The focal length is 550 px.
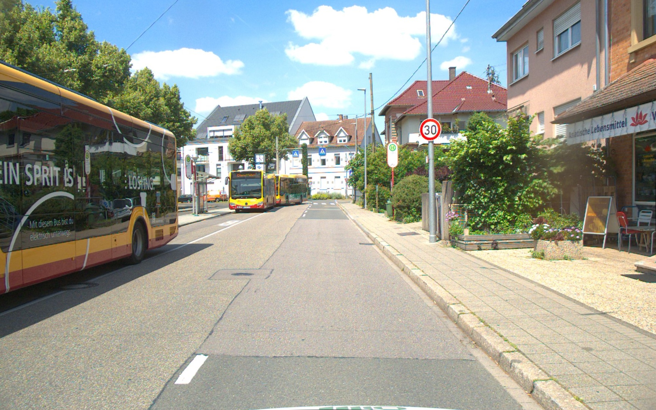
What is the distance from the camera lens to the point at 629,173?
1395cm

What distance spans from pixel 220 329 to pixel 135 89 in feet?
155

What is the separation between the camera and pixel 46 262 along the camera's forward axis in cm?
827

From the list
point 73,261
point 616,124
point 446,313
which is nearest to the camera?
point 446,313

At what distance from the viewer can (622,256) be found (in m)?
11.5

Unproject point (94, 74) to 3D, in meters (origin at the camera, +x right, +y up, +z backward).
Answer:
(-16.64, 8.46, -38.47)

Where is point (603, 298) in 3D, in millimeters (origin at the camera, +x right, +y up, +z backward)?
(3616, -1235, -7375)

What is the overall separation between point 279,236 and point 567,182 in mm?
9968

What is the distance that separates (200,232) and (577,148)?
1466 cm

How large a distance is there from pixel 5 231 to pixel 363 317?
4826mm

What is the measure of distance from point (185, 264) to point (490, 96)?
41255 millimetres

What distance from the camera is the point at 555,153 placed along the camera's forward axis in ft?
47.3

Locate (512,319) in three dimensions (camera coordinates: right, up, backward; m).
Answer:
(2.11, -1.33, -6.52)

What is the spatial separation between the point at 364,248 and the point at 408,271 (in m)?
4.93

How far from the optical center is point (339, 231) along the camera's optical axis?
22.7 m

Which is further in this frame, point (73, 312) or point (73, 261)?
point (73, 261)

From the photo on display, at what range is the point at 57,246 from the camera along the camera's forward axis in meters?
8.61

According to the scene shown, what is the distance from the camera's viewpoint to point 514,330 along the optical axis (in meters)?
5.92

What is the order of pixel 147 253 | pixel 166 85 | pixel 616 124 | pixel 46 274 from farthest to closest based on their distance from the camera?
pixel 166 85, pixel 147 253, pixel 616 124, pixel 46 274

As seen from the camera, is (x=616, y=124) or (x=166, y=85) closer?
(x=616, y=124)

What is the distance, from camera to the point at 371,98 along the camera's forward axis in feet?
143

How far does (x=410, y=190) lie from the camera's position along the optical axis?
80.4 ft

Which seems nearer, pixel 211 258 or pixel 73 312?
pixel 73 312
